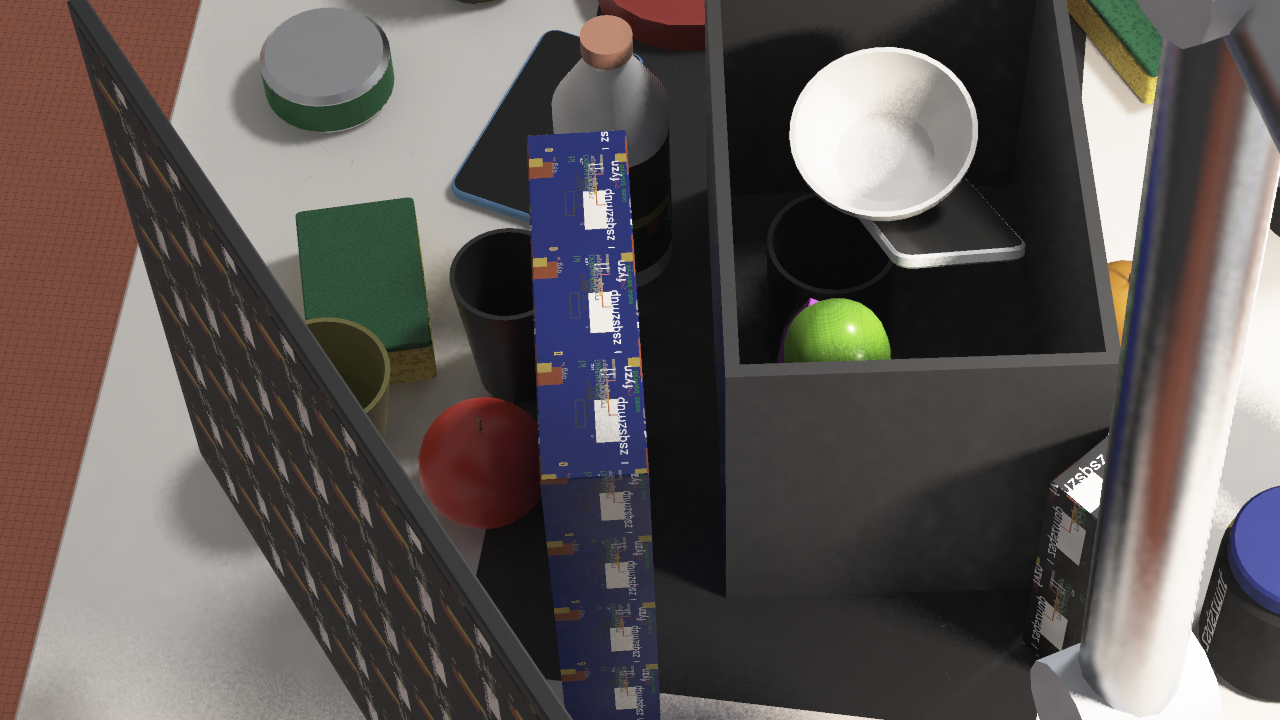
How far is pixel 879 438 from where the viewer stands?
1389mm

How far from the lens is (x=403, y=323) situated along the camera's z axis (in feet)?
5.219

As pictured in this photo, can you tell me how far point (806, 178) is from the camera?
149.1 cm

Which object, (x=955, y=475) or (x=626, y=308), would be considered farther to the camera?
(x=955, y=475)

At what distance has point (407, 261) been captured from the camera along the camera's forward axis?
5.308ft

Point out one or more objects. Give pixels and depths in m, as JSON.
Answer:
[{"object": "bowl", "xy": [883, 133], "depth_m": 1.533}, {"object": "sponge", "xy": [370, 278], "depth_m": 1.611}]

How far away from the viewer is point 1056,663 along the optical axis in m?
1.239

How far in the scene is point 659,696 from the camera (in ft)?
4.674

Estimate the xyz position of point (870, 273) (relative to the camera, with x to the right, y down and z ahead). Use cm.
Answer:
(13.9, -5.2, 160.7)

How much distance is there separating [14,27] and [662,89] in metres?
1.380

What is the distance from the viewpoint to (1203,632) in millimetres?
1480

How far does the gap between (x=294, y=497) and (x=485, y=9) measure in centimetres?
65.6

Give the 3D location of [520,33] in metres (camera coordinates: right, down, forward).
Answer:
(-0.080, -0.218, 1.777)

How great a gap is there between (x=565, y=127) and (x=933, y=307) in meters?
0.260

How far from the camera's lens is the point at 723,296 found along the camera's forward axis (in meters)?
1.370

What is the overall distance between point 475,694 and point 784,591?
1.656ft

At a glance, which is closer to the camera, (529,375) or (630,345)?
(630,345)

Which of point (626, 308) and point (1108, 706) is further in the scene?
point (626, 308)
